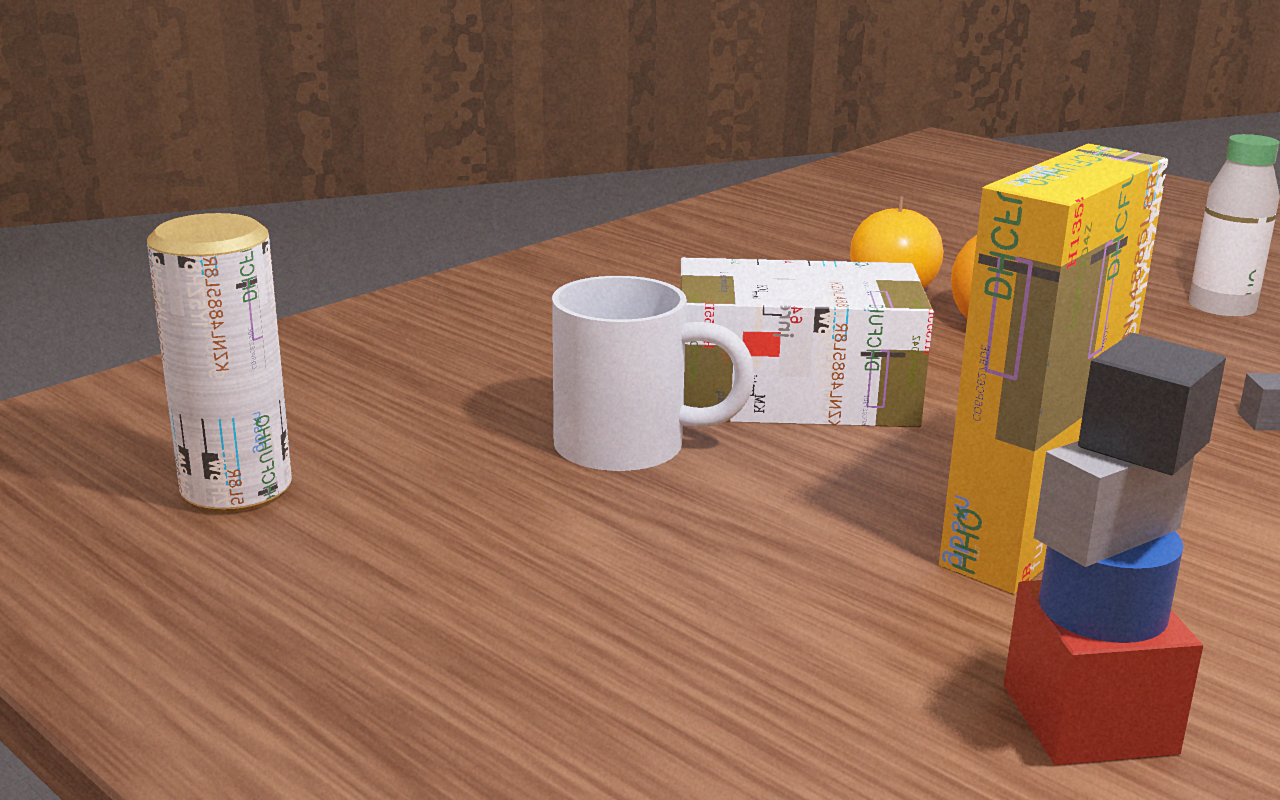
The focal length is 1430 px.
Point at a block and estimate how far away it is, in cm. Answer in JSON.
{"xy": [1099, 687], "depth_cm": 50.4}
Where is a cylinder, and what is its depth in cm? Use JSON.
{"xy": [1114, 591], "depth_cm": 49.5}
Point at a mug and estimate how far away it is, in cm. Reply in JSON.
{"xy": [631, 372], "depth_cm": 70.4}
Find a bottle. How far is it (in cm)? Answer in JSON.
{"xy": [1237, 229], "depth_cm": 92.3}
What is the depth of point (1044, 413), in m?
0.590
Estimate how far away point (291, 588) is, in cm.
61.8
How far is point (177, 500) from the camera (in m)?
0.690
